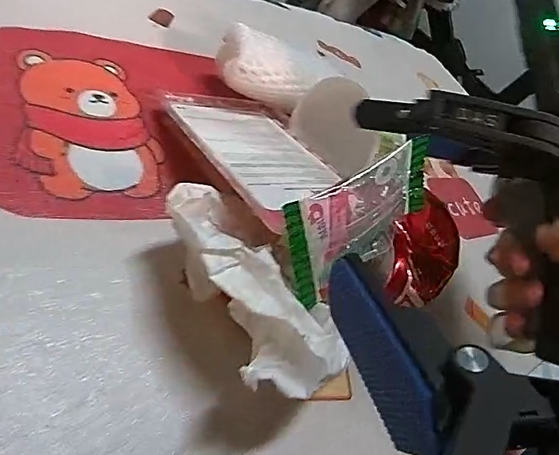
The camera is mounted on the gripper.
the spot at pixel [178, 319] depth estimate: 24.5 cm.
estimated depth of the spot at pixel [183, 319]: 24.6 cm.
the spot at pixel [37, 96] observed depth: 27.8 cm.
spatial distance the spot at pixel [183, 319] to the spot at pixel [156, 27]: 28.4 cm.
farther item, the spot at pixel [164, 433] vs the spot at pixel [380, 329]: The spot at pixel [164, 433].
distance from camera to the spot at pixel [492, 79]: 144.4 cm.
